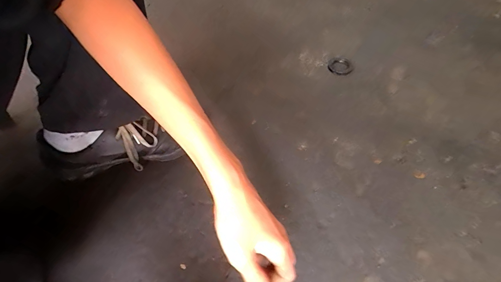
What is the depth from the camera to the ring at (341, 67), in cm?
65.8
